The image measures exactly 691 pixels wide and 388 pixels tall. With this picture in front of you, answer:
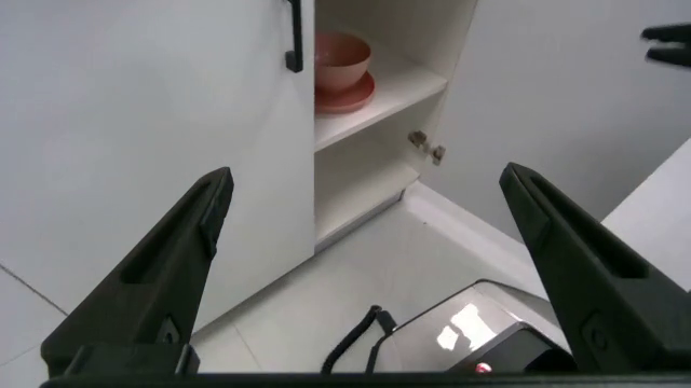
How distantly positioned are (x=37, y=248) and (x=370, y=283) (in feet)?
2.174

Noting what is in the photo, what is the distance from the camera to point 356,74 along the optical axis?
0.654 metres

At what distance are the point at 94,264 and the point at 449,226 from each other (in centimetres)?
84.2

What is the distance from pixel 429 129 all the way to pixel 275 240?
0.466 meters

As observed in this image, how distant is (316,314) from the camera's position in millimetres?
822

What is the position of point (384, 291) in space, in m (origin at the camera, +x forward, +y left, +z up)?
(0.874, -0.096, -0.223)

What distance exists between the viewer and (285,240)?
0.664 metres

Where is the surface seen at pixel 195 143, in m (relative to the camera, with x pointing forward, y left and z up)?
(0.407, 0.173, 0.067)

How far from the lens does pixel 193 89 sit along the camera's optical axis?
367 millimetres

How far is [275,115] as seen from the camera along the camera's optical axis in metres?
0.459

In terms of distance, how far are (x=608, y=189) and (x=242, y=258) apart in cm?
67.8

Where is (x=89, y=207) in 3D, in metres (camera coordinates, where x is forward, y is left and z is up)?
(0.371, 0.272, -0.006)

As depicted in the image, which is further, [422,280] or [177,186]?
[422,280]

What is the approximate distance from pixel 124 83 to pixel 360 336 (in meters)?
0.677

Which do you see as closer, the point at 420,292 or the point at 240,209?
the point at 240,209

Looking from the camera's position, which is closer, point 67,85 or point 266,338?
point 67,85

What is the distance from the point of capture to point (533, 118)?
674mm

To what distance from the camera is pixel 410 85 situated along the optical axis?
736 millimetres

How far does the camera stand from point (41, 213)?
1.130 ft

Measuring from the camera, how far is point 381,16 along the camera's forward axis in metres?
0.806

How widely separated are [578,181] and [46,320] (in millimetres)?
871

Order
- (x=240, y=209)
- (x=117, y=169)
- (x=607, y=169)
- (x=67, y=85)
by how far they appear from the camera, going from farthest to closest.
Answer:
(x=607, y=169) → (x=240, y=209) → (x=117, y=169) → (x=67, y=85)

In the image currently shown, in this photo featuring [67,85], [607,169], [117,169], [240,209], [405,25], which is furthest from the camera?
[405,25]
